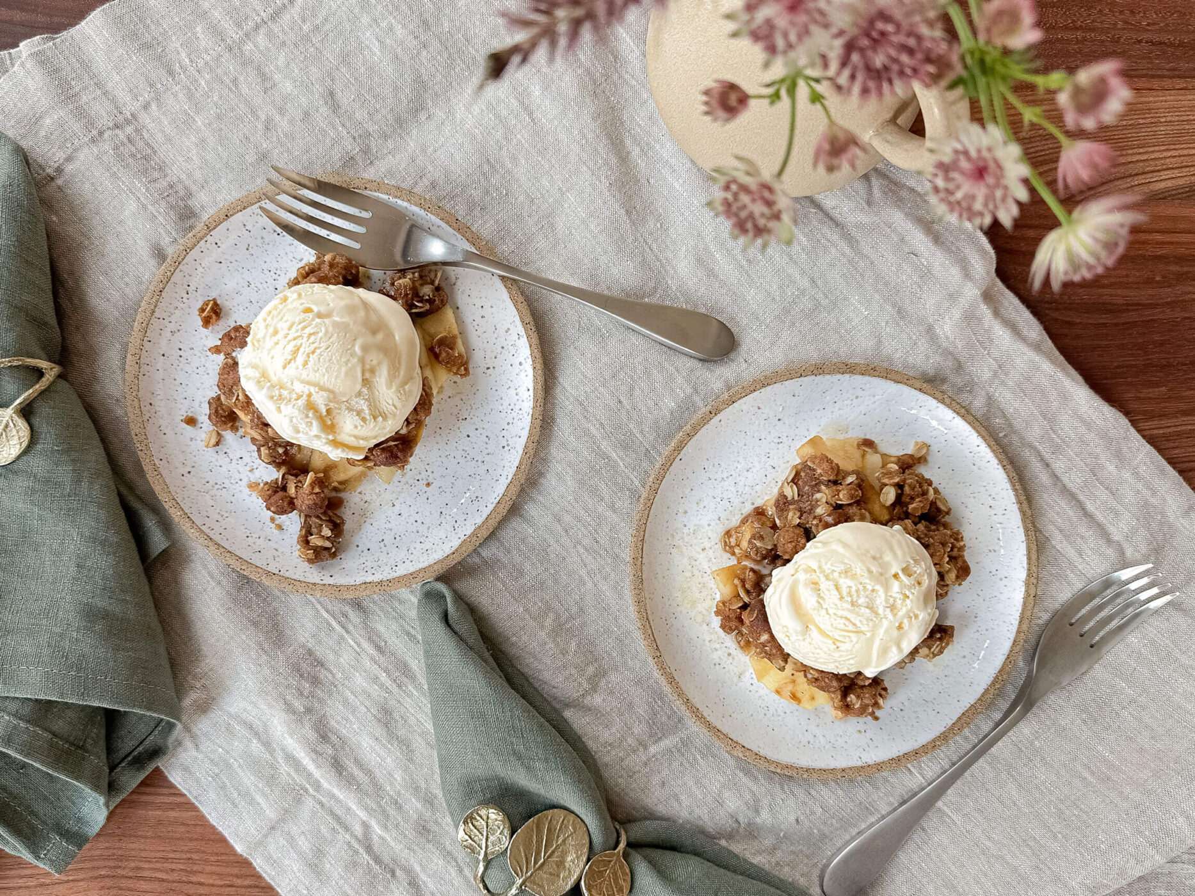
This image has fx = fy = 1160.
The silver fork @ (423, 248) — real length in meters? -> 0.187
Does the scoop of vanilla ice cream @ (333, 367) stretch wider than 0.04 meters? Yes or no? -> yes
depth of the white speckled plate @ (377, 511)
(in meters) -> 0.468
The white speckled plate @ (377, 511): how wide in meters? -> 0.166
